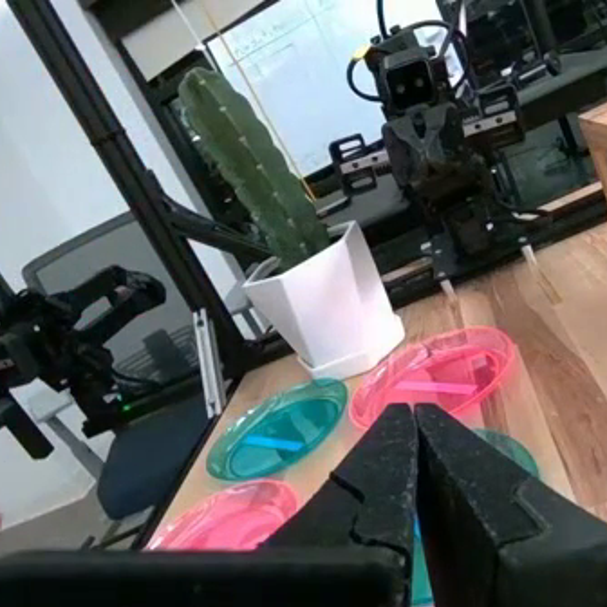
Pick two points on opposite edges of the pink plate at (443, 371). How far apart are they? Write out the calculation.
True size: about 16.4 cm
Edges: (351, 407), (515, 352)
Apparent size = sqrt((515 - 351)^2 + (407 - 352)^2) = 173 px
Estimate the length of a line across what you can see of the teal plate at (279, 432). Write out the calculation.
True size: about 15.7 cm
Edges: (213, 476), (346, 387)
Apparent size = sqrt((346 - 213)^2 + (476 - 387)^2) = 160 px
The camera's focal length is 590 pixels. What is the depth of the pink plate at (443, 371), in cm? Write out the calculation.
Depth = focal length * true size / apparent size = 590 * 16.4 / 173 = 55.9 cm
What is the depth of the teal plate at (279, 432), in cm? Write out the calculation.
Depth = focal length * true size / apparent size = 590 * 15.7 / 160 = 57.9 cm
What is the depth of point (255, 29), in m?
3.29
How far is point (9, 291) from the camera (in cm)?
82.2
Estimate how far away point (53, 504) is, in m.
3.16
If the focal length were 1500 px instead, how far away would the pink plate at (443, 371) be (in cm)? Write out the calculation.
Depth = focal length * true size / apparent size = 1500 * 16.4 / 173 = 142.2 cm
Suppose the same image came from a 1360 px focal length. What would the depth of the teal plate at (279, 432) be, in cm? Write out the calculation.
Depth = focal length * true size / apparent size = 1360 * 15.7 / 160 = 133.4 cm
